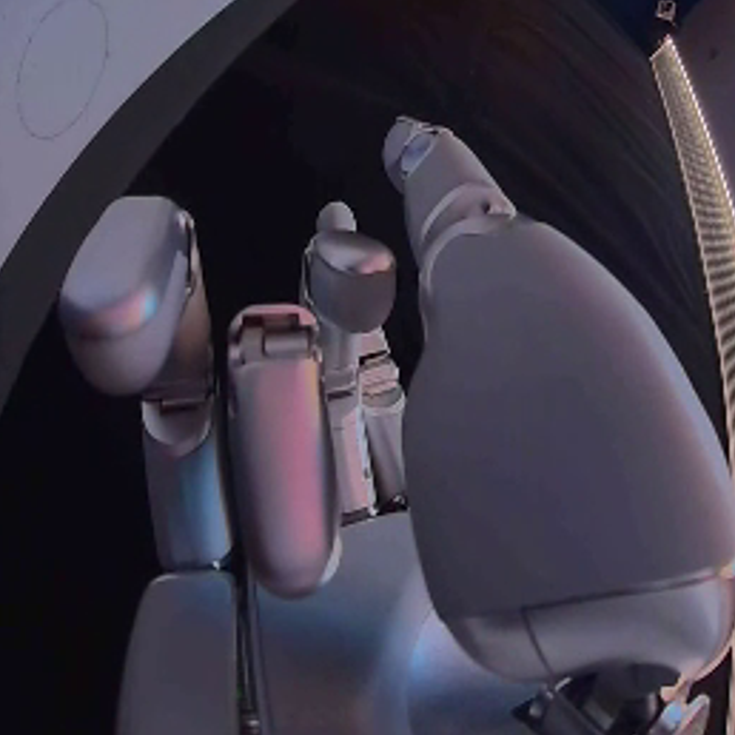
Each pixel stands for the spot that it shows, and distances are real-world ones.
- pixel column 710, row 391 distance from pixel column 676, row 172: 101.4cm
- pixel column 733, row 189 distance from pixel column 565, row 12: 109.3cm
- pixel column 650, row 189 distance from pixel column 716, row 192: 48.2cm
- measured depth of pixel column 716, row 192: 118.5cm
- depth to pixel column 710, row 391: 97.0cm
